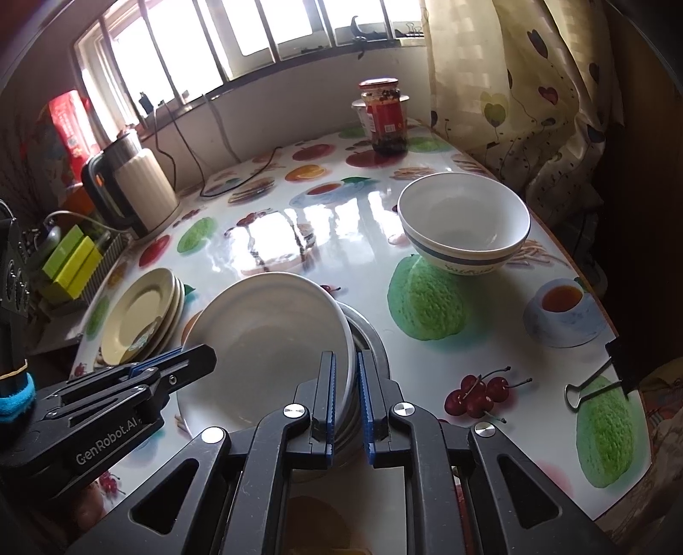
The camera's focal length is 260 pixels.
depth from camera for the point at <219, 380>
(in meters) 0.150
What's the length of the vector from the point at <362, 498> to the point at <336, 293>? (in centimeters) 17.0
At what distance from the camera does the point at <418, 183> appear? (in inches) 8.6
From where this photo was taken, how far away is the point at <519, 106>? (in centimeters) 33.8
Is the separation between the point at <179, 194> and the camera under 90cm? yes
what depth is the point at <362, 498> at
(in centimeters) 12.7
